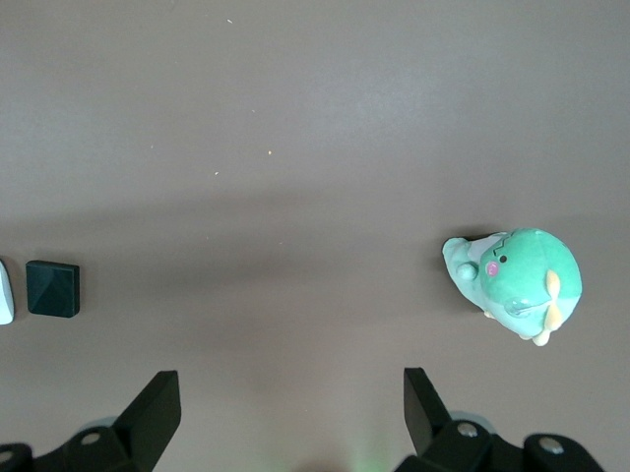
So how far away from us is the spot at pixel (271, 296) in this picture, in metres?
0.597 m

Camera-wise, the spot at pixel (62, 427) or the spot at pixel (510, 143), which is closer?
The spot at pixel (510, 143)

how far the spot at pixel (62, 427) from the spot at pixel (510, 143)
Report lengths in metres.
0.870 m

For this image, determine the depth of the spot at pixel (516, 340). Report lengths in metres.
0.609 m

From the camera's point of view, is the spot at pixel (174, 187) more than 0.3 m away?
Yes

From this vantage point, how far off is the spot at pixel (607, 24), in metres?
0.496 m

